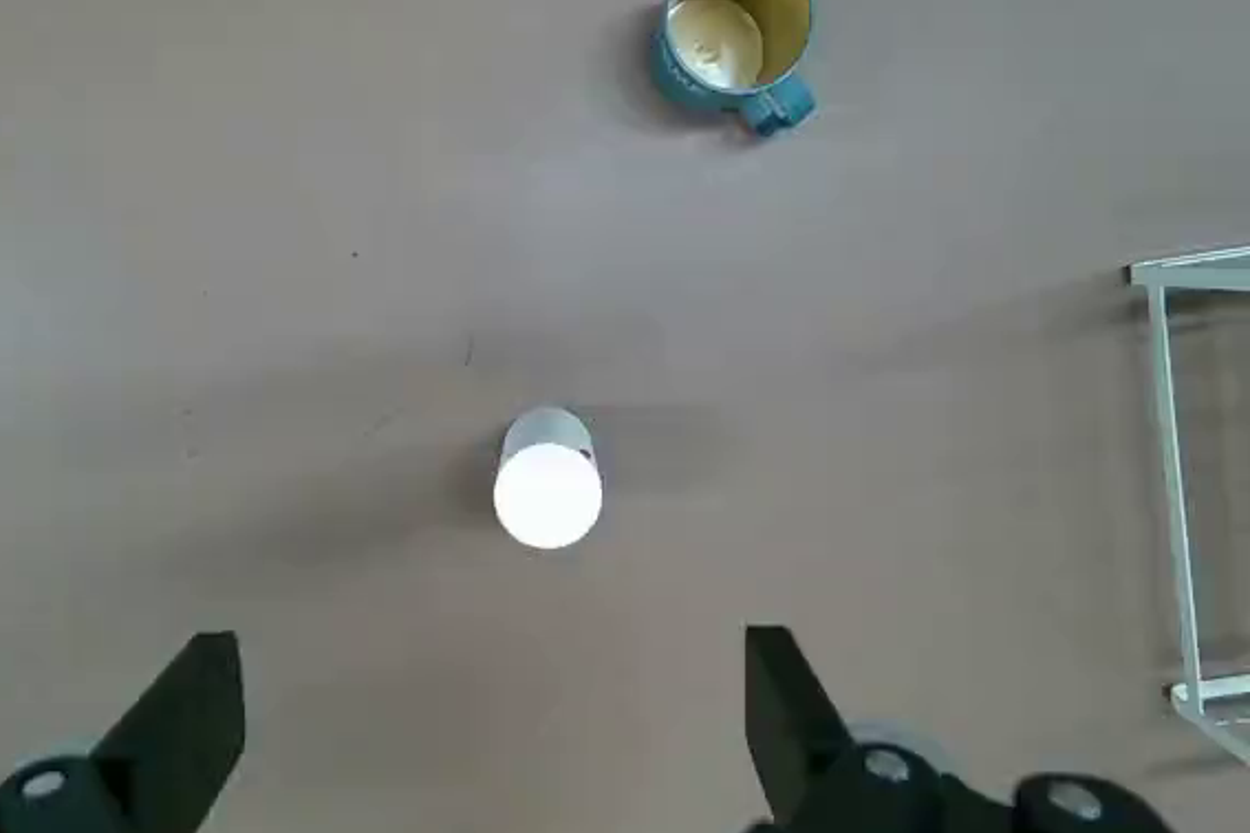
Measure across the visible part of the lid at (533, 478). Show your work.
True size ≈ 5.3 cm
Opposite edges: (497, 478), (600, 478)
Size in pixels = 600 − 497 = 103 px
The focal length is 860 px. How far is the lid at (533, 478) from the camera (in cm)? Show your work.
Depth = focal length × true size ÷ size in pixels = 860 × 5.3 ÷ 103 = 44.3 cm
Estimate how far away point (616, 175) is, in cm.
55.1
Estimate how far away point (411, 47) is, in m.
0.545
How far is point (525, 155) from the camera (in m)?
0.550
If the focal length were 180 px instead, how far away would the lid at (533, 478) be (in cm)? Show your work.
Depth = focal length × true size ÷ size in pixels = 180 × 5.3 ÷ 103 = 9.3 cm
